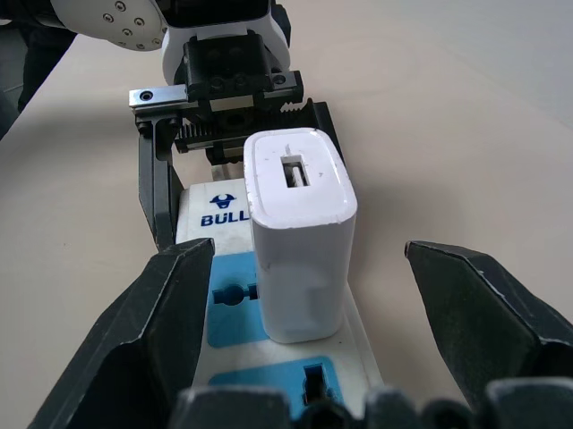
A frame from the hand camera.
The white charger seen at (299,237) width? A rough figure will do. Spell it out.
twenty-four millimetres

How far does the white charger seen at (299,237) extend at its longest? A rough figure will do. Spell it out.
sixty-four millimetres

